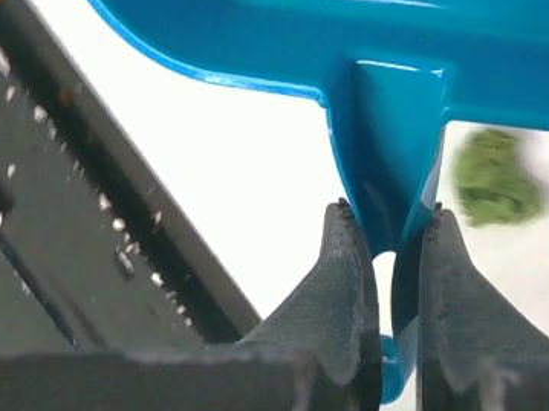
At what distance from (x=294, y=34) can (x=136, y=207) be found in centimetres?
24.5

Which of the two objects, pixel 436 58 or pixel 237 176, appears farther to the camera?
pixel 237 176

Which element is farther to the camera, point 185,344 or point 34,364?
point 185,344

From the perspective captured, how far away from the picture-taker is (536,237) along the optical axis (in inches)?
11.80

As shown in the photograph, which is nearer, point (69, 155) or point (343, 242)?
point (343, 242)

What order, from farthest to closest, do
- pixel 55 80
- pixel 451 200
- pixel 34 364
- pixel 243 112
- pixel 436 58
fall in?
pixel 55 80, pixel 243 112, pixel 451 200, pixel 436 58, pixel 34 364

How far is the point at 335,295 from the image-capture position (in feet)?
0.307

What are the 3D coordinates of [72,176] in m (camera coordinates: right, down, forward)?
(-0.098, -0.016, 0.354)

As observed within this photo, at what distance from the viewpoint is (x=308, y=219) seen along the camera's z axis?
328 millimetres

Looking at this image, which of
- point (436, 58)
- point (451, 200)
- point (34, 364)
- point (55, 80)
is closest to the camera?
point (34, 364)

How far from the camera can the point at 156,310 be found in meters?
0.358

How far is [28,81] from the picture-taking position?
0.352 m

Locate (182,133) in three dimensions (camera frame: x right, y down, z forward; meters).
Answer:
(-0.043, -0.036, 0.336)

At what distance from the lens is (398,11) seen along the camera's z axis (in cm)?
11.8

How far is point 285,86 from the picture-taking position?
113 mm

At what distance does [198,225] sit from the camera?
34.4 centimetres

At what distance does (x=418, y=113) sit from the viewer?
0.112 meters

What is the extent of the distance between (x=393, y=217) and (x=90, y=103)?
25.6 centimetres

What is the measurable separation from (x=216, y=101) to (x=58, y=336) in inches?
5.83

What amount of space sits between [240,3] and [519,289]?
23.4 centimetres

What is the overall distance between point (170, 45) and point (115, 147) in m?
0.239

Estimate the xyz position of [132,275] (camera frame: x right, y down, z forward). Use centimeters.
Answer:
(-6.9, 3.4, 35.7)

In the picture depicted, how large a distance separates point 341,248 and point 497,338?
1.55 inches
